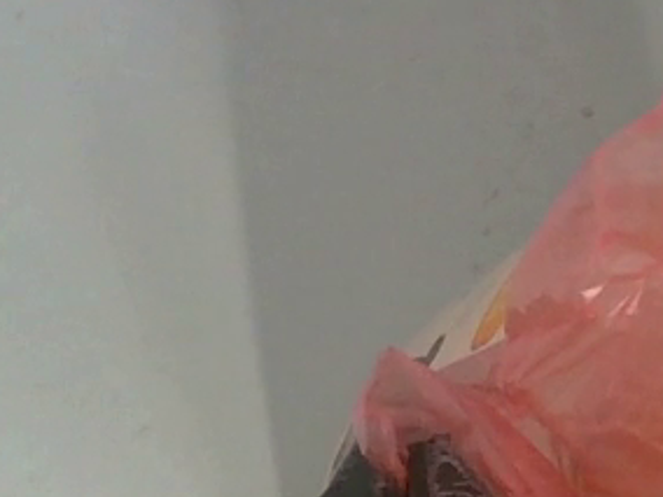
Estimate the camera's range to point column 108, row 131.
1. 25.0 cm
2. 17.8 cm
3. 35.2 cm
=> 3
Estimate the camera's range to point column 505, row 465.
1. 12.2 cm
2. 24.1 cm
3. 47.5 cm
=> 1
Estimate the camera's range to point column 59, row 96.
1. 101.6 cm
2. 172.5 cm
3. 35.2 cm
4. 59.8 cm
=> 3
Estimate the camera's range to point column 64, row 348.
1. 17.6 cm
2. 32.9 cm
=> 2
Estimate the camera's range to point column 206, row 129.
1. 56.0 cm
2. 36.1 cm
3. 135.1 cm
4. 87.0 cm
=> 2
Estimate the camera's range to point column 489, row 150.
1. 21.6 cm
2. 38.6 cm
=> 2
